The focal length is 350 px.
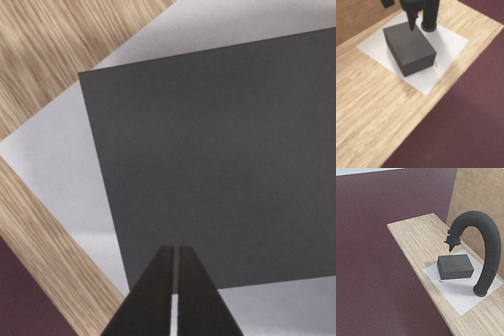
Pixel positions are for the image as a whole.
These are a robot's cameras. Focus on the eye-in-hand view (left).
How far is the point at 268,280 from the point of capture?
8.93 inches

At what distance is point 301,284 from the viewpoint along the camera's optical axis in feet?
1.088

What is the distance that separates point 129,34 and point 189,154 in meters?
0.127

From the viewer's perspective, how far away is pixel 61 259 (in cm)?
33.9

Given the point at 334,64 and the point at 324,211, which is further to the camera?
the point at 324,211

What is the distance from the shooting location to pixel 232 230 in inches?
8.58

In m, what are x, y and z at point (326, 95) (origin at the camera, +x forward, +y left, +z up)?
(0.191, -0.087, 0.040)

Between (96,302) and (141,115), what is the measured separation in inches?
9.06

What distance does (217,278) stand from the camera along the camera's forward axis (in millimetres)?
229

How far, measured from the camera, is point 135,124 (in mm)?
202

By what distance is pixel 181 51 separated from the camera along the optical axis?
0.277 metres

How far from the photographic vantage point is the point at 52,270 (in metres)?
0.343

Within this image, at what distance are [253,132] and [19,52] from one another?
202 mm

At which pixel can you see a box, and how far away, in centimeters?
(255,155), 20.3 centimeters

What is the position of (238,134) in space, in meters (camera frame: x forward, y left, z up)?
(0.200, -0.040, 0.019)
